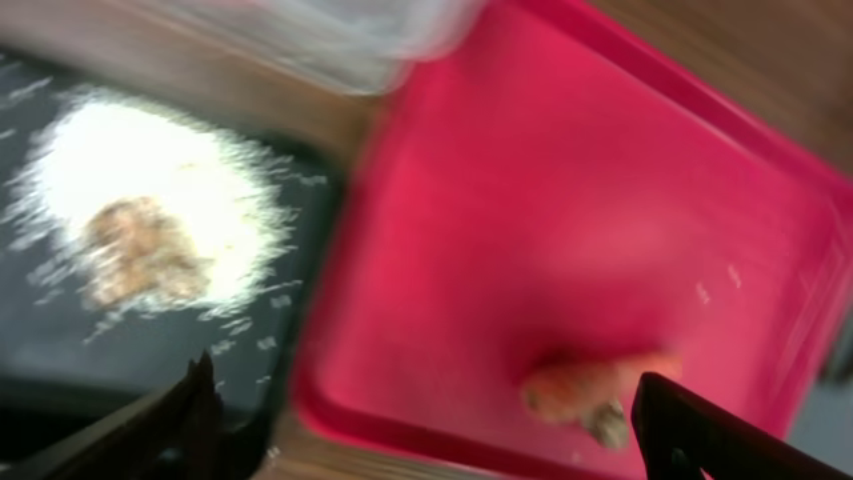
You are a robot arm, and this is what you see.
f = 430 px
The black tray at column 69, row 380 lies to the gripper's left.
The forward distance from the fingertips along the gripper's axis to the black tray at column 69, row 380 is 101 mm.
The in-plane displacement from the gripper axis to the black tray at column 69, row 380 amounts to 190 mm left and 95 mm down.
